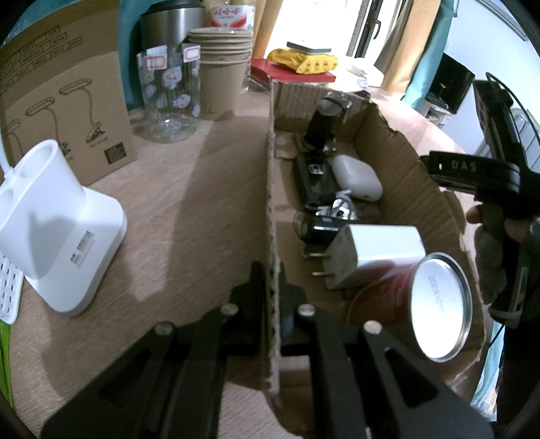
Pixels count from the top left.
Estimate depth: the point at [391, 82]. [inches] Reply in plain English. The depth of the point at [391, 82] is 32 inches.
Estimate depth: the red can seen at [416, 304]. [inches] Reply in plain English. The depth of the red can seen at [416, 304] is 3 inches.
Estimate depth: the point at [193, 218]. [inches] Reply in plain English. The depth of the point at [193, 218] is 6 inches.
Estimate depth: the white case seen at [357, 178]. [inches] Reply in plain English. The depth of the white case seen at [357, 178] is 6 inches.
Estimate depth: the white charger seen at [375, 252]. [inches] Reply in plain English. The depth of the white charger seen at [375, 252] is 4 inches.
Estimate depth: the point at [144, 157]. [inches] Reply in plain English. The depth of the point at [144, 157] is 7 inches.
